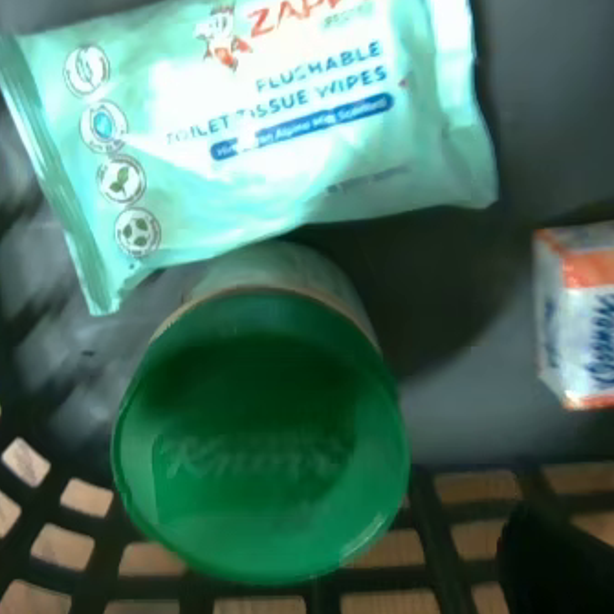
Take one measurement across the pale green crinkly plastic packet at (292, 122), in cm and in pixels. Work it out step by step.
Physical span ≈ 12.6 cm
Endpoints: (40, 177), (471, 84)
Apparent span = √((471 - 40)² + (177 - 84)²) = 441 px
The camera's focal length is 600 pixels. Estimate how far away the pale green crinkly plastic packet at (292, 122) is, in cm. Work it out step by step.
Depth = focal length · physical span / apparent span = 600 · 12.6 / 441 = 17.1 cm
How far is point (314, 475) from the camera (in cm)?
13.0
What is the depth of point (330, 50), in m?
0.151
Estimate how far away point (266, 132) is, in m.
0.159
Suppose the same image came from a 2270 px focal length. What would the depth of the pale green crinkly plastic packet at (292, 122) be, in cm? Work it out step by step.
Depth = focal length · physical span / apparent span = 2270 · 12.6 / 441 = 64.9 cm
